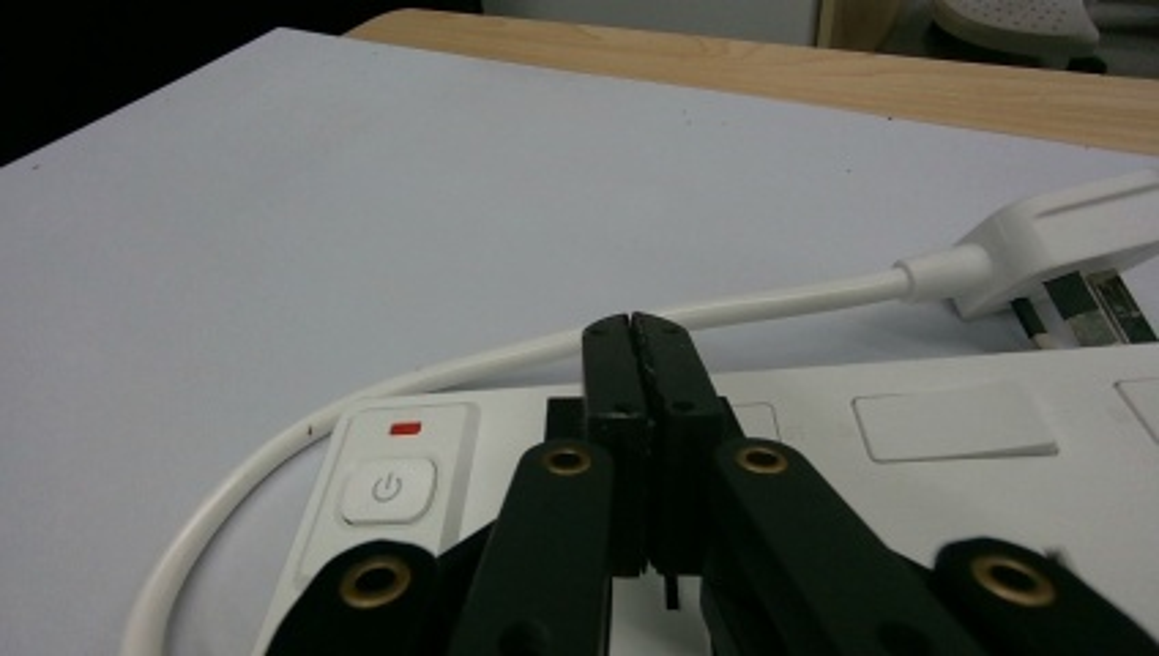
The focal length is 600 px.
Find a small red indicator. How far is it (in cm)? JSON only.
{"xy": [403, 430], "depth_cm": 12.1}
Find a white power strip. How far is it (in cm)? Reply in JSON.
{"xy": [988, 444], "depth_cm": 10.0}
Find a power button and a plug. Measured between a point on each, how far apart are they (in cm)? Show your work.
Power button: pixel (389, 493), depth ≈ 11.2 cm
Plug: pixel (1081, 228), depth ≈ 12.0 cm
Offset across the image ≈ 14.7 cm
Depth offset = 12.0 - 11.2 = 0.8 cm
Distance = sqrt(offset across the image^2 + depth offset^2) = sqrt(14.7^2 + 0.8^2) = 14.7 cm
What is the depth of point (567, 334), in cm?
14.6
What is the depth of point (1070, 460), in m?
0.096
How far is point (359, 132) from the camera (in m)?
0.282
